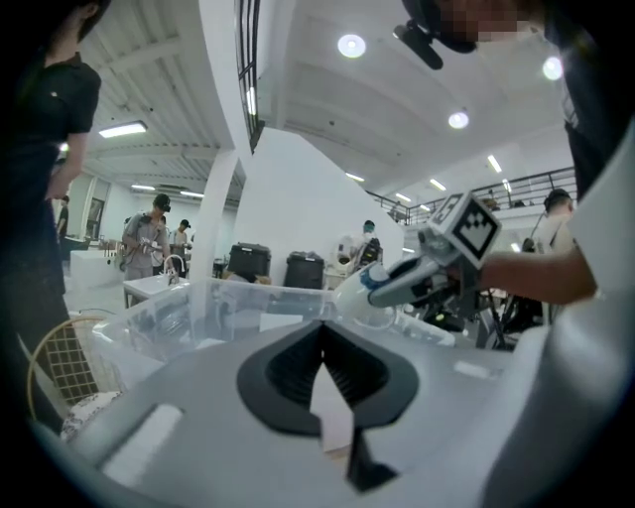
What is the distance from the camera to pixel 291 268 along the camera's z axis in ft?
7.344

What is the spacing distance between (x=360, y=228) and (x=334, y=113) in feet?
14.362

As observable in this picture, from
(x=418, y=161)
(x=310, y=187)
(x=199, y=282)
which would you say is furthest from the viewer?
(x=418, y=161)

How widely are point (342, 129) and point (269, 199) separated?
15.191 feet

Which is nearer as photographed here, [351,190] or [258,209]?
[258,209]

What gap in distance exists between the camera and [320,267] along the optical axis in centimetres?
231.0

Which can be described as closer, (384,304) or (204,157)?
(384,304)

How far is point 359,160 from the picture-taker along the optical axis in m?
6.480

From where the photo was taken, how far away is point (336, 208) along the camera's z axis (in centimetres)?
326.3

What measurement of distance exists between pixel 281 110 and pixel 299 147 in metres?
2.448

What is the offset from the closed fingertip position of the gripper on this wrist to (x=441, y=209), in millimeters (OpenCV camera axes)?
(168, -109, 68)

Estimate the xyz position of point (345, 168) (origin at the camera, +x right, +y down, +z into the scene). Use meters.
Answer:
(1.411, -4.246, 7.339)

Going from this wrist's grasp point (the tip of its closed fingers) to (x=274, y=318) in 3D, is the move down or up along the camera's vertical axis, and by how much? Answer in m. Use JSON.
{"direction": "down", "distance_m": 0.204}

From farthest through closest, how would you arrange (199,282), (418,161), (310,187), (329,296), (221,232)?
(418,161) > (221,232) > (310,187) > (329,296) > (199,282)

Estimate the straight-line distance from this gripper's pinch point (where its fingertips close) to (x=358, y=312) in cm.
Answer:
11.9

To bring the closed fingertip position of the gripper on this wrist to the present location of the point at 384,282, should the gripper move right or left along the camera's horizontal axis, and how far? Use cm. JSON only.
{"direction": "right", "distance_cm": 8.7}

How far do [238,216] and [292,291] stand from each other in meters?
2.620

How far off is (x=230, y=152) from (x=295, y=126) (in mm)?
4863

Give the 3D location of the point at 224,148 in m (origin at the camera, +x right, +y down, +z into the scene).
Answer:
(-1.379, -1.458, 1.733)

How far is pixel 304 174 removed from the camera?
9.938 feet

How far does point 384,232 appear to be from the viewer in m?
3.695

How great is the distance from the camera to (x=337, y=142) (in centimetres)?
564.6

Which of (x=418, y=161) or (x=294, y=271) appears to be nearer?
(x=294, y=271)

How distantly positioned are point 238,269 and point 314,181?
2.342 meters

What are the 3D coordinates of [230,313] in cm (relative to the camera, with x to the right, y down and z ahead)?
(-31.3, 23.1, 46.0)

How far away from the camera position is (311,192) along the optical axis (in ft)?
10.064

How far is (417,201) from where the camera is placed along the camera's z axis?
26.956ft
